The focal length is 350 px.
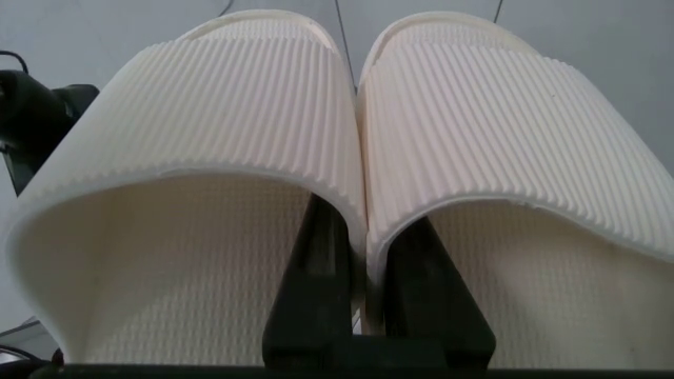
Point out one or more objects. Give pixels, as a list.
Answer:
- white slippers [211,125]

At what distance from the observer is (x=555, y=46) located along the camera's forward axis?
381 millimetres

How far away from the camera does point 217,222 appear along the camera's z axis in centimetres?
14.4

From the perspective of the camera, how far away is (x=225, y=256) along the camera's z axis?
13.9 cm

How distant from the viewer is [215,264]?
0.452 feet
